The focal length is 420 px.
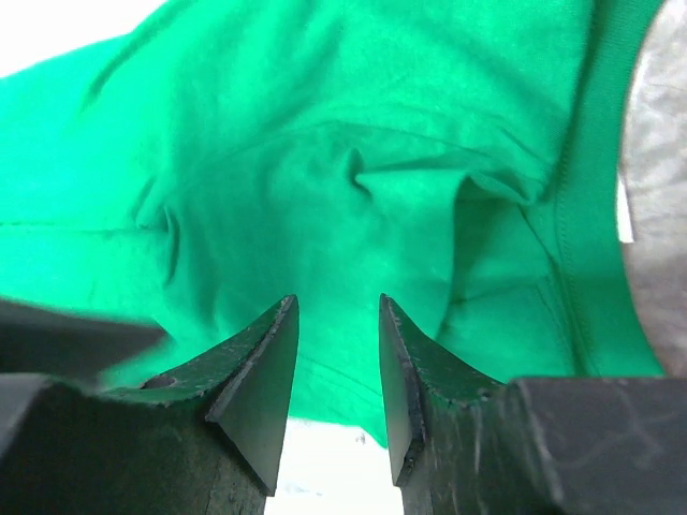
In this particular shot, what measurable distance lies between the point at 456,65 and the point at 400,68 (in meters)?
0.022

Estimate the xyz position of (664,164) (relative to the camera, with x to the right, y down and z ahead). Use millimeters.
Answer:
(109, -32, 146)

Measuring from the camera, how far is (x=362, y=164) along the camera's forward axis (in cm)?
18.1

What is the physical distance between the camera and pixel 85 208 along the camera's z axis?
0.908 feet

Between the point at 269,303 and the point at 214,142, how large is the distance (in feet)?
0.287

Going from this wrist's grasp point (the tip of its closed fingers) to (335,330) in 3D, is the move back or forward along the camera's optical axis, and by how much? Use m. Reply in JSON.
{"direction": "forward", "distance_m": 0.063}

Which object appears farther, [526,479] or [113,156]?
[113,156]

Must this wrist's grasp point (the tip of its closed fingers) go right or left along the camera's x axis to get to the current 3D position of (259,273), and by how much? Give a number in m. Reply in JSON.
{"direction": "left", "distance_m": 0.045}

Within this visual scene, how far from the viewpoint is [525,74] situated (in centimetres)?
14.8

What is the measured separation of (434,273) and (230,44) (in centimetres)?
13.4

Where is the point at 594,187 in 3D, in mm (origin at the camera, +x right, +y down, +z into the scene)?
(88, -25, 153)

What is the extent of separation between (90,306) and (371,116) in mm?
253

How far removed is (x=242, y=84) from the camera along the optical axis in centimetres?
18.9

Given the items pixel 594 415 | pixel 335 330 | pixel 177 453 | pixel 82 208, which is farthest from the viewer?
pixel 82 208

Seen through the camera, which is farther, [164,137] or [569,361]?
[164,137]

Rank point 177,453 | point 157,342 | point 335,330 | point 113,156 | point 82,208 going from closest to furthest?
point 177,453
point 157,342
point 335,330
point 113,156
point 82,208

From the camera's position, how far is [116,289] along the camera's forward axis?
286 mm

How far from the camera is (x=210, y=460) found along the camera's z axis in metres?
0.064

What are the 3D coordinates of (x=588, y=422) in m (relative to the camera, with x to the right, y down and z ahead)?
(0.018, 0.013, 0.032)

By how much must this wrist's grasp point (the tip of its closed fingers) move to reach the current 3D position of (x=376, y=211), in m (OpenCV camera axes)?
(0.016, -0.037, 0.032)

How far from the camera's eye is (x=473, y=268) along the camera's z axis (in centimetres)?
17.2

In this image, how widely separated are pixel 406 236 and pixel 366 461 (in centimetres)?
13.5

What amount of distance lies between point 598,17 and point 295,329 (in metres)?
0.148

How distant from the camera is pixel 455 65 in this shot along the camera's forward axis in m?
0.155

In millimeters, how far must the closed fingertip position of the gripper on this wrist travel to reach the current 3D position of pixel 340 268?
52

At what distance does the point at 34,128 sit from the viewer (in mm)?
282

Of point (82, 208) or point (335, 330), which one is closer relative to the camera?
point (335, 330)
